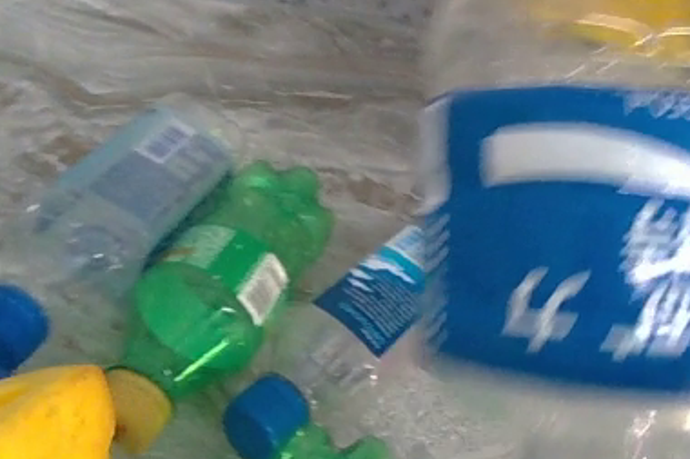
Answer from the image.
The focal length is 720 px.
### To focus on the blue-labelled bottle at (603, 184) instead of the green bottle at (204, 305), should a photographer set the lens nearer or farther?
Nearer.

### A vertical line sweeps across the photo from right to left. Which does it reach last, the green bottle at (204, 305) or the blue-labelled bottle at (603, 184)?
The green bottle.

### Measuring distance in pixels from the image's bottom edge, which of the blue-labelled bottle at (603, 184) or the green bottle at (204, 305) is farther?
The blue-labelled bottle.

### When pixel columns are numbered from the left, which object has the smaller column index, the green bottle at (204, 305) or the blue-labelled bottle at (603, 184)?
The green bottle.

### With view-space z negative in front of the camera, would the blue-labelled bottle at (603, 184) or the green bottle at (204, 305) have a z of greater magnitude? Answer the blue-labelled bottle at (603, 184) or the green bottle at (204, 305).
The green bottle.

